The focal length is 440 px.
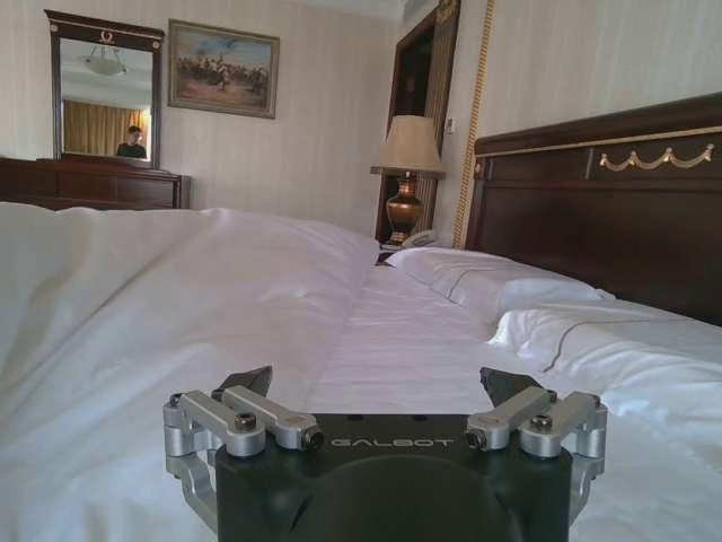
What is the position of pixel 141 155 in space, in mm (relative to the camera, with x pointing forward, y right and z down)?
(3313, -1616, -900)

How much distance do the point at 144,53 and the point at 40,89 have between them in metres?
0.77

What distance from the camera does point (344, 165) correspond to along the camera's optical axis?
12.200 ft

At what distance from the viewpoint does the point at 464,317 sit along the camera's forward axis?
1.22 metres

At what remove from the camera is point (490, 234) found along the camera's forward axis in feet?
6.57

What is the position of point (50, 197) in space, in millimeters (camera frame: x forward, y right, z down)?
(2839, -1981, -503)

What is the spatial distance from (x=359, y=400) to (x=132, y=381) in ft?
1.12

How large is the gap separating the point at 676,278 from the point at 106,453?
4.221 feet

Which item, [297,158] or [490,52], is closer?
[490,52]

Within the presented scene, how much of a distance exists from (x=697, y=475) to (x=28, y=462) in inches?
28.32

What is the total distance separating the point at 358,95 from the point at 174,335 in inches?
137.40

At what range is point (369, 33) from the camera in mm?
3549

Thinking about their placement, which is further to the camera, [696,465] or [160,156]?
[160,156]

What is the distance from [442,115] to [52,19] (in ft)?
8.93

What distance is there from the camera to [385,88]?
3665 millimetres

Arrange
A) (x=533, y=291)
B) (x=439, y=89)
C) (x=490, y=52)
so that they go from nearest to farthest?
(x=533, y=291) → (x=490, y=52) → (x=439, y=89)

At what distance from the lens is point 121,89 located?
3.19 meters

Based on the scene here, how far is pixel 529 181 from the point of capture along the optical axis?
5.643 ft

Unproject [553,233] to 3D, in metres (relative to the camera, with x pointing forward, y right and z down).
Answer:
(1.586, 0.711, -0.149)

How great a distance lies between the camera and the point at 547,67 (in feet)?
5.62

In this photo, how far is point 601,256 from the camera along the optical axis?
4.463 ft

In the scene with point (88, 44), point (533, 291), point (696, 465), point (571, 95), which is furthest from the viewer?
point (88, 44)

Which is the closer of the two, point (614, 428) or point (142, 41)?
point (614, 428)
